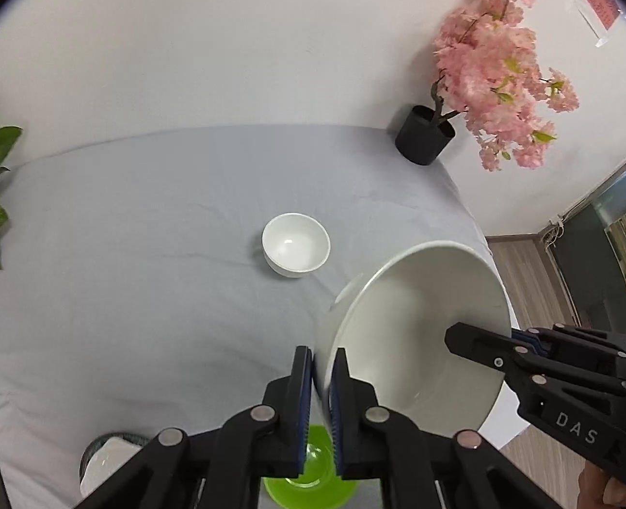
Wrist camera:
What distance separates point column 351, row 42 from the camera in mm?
472

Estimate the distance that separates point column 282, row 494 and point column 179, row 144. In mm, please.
619

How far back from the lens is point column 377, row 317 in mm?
157

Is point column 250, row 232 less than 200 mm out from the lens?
No.

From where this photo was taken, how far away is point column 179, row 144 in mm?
532

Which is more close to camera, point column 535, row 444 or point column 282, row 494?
point column 282, row 494

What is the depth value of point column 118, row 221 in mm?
423

